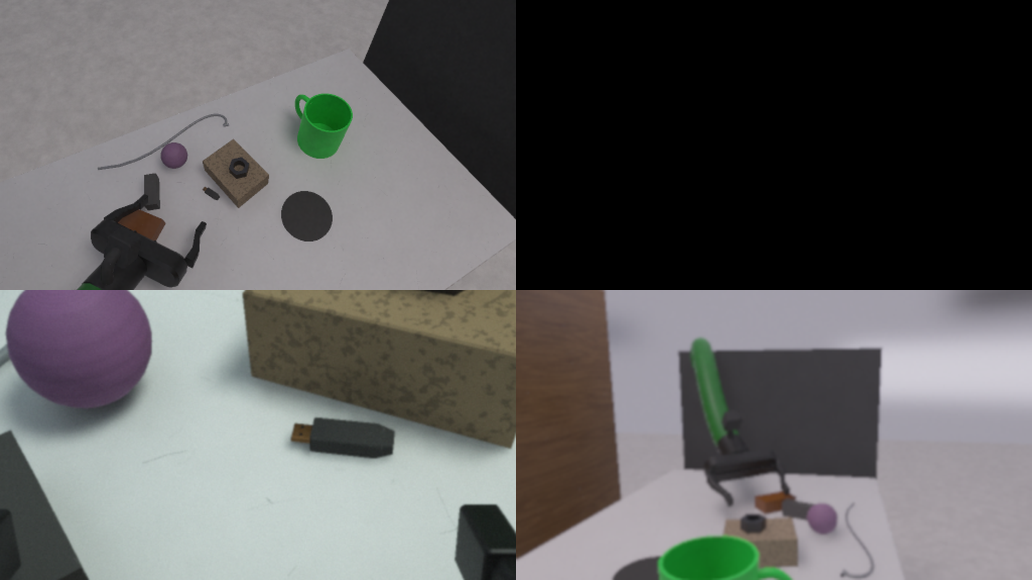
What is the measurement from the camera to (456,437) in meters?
0.21

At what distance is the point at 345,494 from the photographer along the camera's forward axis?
0.20 metres

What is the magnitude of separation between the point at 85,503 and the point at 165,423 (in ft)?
0.14

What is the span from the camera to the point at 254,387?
0.24 metres

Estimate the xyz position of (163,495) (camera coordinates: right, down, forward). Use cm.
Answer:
(-3.1, 2.0, 20.3)

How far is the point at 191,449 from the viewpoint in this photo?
0.709 ft

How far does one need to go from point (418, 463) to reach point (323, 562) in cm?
5.1

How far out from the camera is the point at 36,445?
0.732ft

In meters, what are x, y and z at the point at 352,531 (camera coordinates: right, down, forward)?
(0.030, 0.030, 0.187)

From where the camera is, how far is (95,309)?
202 millimetres

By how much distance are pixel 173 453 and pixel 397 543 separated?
0.08 m

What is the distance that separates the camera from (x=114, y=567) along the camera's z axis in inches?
7.28

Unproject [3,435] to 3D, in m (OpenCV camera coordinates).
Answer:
(-0.079, 0.000, 0.191)

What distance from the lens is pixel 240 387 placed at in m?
0.24

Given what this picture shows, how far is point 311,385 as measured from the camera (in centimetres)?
22.8
